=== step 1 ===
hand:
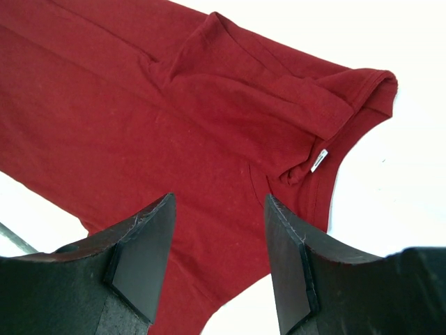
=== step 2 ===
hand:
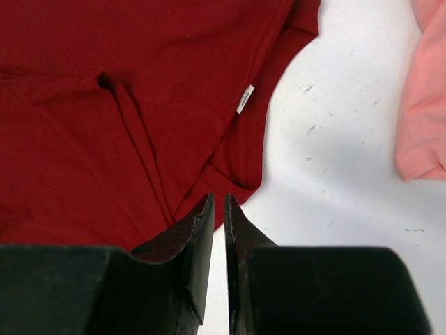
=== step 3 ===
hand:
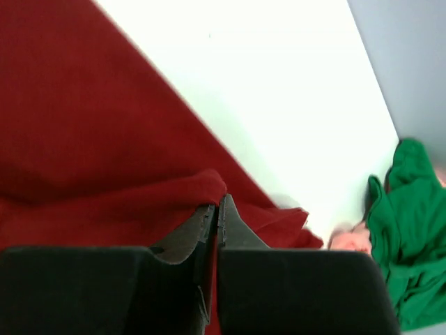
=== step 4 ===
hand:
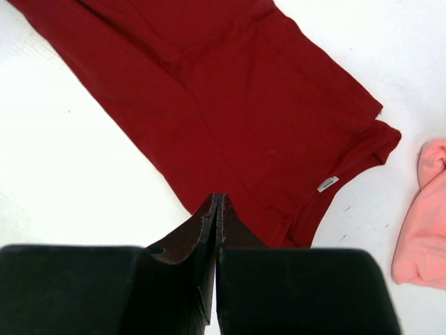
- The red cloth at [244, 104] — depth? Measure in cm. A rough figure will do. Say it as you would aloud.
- Twenty-nine centimetres
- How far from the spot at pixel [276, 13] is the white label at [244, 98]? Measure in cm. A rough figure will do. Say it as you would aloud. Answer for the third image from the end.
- Seven centimetres
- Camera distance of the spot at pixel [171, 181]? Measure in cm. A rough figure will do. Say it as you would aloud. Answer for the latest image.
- Twenty-nine centimetres
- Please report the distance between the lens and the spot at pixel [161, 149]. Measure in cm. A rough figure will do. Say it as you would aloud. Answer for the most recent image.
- Twenty-nine centimetres
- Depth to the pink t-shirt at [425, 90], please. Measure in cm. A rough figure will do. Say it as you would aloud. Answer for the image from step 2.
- Twenty-three centimetres
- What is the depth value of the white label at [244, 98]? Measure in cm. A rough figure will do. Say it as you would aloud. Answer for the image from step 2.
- Twenty-four centimetres
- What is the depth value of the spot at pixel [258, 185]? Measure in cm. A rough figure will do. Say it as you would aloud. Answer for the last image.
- Thirty-one centimetres
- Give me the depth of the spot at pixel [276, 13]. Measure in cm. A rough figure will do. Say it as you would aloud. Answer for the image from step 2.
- Twenty-two centimetres
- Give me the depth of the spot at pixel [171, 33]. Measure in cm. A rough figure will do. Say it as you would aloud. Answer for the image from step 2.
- Twenty-four centimetres
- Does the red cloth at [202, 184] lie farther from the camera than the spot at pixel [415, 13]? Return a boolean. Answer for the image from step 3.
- False
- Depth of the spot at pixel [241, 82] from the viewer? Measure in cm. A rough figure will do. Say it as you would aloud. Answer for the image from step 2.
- Twenty-four centimetres
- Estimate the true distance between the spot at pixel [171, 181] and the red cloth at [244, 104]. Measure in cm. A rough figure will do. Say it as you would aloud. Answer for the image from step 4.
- Eleven centimetres
